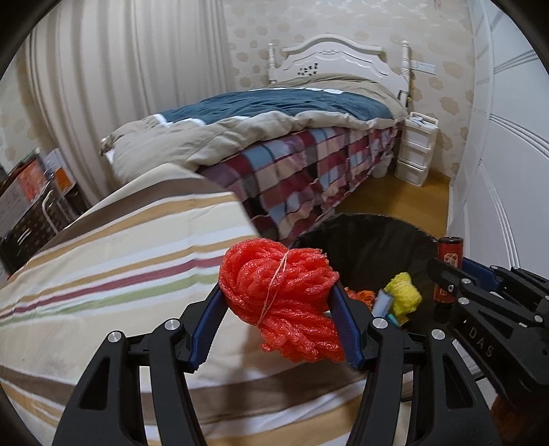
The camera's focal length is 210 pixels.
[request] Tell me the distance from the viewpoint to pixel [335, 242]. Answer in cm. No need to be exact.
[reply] 35 cm.
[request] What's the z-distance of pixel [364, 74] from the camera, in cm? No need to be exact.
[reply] 140 cm.
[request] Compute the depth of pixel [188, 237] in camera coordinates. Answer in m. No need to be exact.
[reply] 0.22 m.
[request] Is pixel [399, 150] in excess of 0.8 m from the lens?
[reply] Yes.
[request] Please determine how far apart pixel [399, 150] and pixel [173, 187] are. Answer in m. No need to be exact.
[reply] 1.74 m.
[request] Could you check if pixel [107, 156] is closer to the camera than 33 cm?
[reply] No.
